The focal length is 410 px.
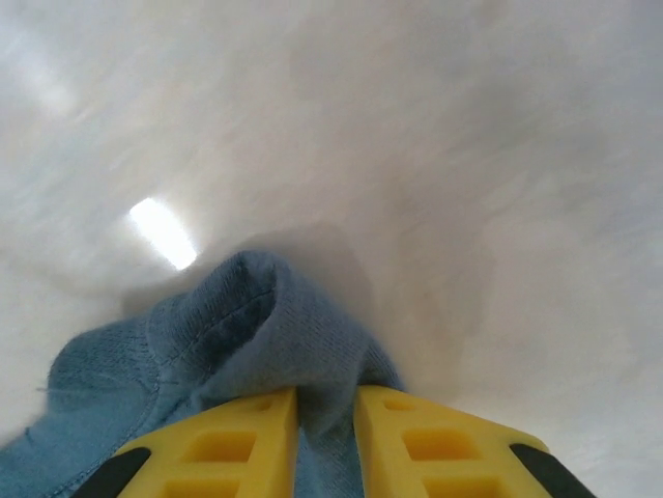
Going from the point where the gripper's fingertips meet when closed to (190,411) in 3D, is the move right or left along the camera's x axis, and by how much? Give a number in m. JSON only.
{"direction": "left", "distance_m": 0.031}

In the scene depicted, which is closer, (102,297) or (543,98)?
(543,98)

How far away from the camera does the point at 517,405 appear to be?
8.9 cm

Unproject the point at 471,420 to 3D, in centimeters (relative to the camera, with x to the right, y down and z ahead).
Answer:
(2.6, 3.0, 7.1)

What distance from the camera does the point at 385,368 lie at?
8.4cm

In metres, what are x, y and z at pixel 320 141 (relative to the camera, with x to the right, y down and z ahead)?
(-0.001, -0.019, 0.071)

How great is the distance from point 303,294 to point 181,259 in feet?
0.085

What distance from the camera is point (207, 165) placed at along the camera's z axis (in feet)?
0.243

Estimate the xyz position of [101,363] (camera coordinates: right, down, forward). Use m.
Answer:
(-0.050, 0.025, 0.090)

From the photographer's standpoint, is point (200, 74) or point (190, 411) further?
point (190, 411)

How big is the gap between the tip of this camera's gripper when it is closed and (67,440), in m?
0.065

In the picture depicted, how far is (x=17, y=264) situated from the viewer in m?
0.086

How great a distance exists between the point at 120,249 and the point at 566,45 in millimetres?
87

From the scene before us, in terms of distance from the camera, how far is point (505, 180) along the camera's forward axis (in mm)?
71

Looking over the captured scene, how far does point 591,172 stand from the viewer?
0.069 m

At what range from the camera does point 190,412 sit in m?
0.089

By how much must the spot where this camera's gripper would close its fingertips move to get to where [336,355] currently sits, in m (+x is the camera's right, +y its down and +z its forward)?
(0.001, -0.015, -0.013)

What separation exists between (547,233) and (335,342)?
44mm

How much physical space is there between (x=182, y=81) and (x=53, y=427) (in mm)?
90

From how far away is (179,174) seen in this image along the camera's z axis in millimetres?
75

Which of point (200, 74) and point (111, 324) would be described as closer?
point (200, 74)

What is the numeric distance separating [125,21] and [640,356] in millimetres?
114

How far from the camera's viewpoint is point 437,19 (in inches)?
2.46

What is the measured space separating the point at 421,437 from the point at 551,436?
41 mm
